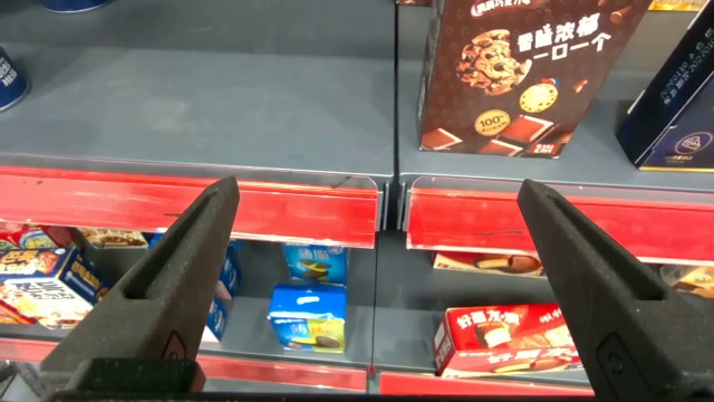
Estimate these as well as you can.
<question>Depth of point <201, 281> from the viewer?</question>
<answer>roughly 9.1cm</answer>
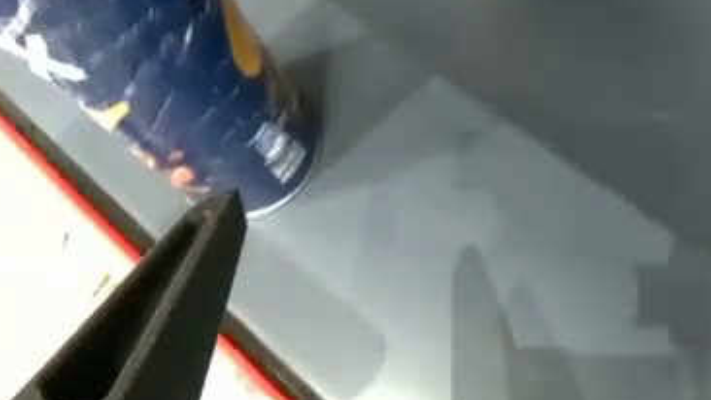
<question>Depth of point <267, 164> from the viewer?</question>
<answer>roughly 26.4cm</answer>
